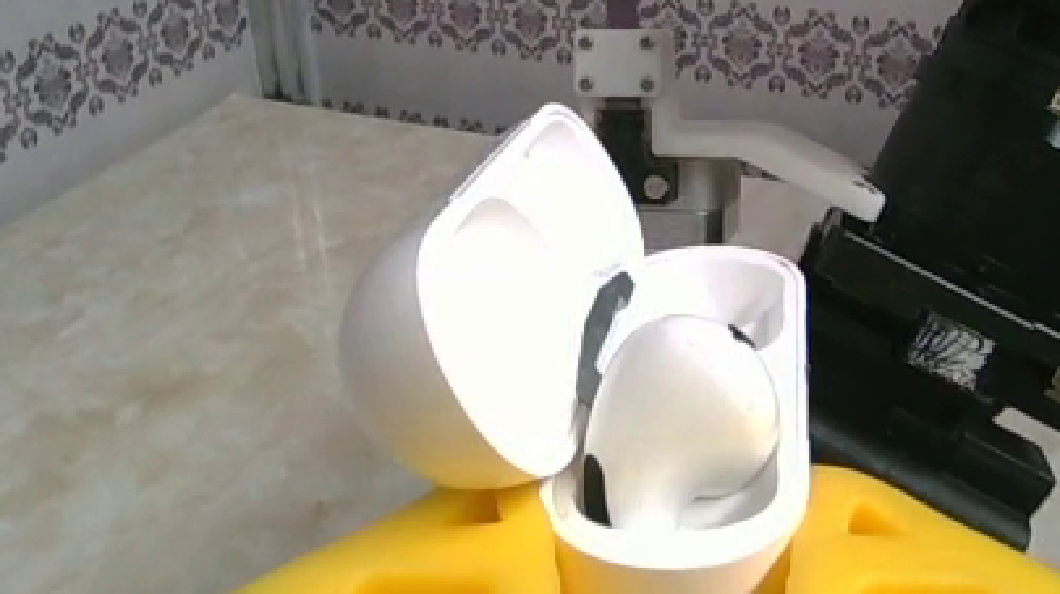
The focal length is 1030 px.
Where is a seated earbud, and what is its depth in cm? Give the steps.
Position in the image: (681, 425)
Endpoints: (680, 317), (680, 516)
Size in pixels = 516 - 317 = 199 px
True size ≈ 1.5 cm
Depth = focal length * true size / size in pixels = 1030 * 1.5 / 199 = 7.8 cm
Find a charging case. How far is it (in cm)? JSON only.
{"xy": [467, 312], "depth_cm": 7.7}
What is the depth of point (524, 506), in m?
0.077
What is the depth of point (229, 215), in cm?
69.3
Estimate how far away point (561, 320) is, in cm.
9.2
